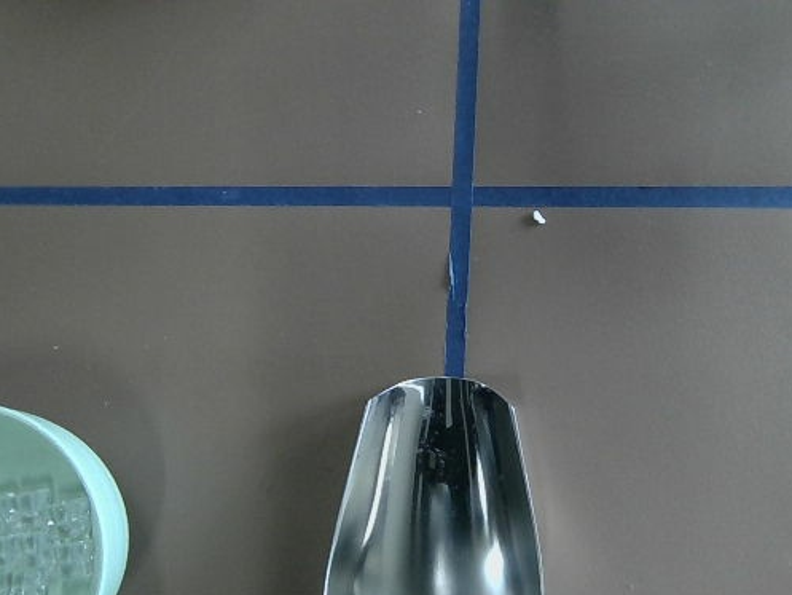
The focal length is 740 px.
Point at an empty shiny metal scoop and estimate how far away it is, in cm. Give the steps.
Location: (432, 544)
Edge pixels: (327, 571), (539, 571)
Size in pixels = 539 − 327 = 212 px
Real size ≈ 9.6 cm
Distance = focal length × real size ÷ size in pixels = 740 × 9.6 ÷ 212 = 33.5 cm
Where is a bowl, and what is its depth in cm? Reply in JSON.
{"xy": [15, 576], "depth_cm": 38.2}
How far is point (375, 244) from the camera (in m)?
0.368
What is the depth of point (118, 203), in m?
0.388
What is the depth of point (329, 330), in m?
0.372
